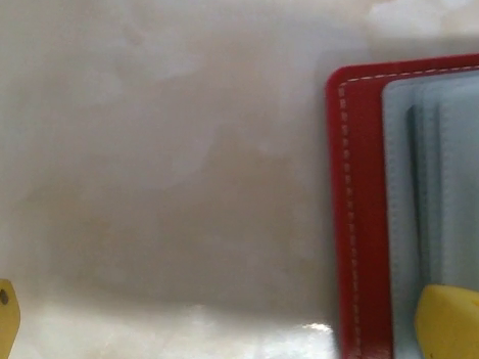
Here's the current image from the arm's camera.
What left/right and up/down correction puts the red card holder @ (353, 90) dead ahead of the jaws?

right by 3 centimetres, then up by 5 centimetres

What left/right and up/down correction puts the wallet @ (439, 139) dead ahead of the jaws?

right by 5 centimetres, then up by 4 centimetres

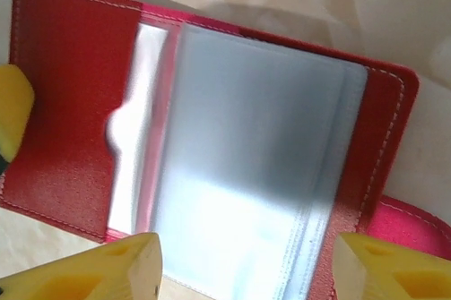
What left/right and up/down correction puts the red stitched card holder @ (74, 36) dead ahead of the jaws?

left by 7 centimetres, then up by 4 centimetres

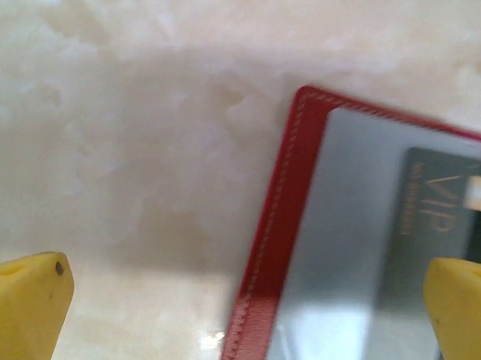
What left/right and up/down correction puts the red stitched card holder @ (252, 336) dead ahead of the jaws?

right by 0 centimetres, then down by 5 centimetres

